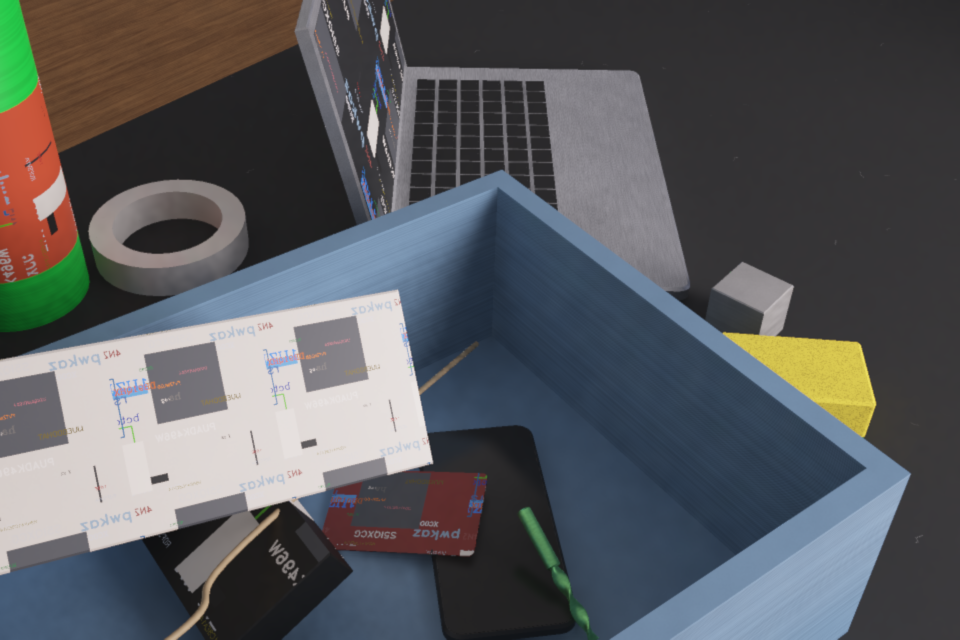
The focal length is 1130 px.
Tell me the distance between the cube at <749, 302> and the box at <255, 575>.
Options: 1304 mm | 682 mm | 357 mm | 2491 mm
357 mm

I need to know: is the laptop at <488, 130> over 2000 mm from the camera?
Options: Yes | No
No

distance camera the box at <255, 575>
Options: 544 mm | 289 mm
544 mm

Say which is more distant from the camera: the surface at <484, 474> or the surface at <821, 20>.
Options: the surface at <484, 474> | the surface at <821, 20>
the surface at <821, 20>

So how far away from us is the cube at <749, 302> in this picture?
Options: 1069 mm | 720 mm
720 mm

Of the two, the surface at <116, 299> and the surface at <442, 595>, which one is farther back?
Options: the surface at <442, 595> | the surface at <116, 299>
the surface at <116, 299>

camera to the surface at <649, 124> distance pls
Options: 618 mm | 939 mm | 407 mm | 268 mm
939 mm

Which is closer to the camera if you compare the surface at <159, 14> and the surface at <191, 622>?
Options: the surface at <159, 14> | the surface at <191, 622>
the surface at <191, 622>

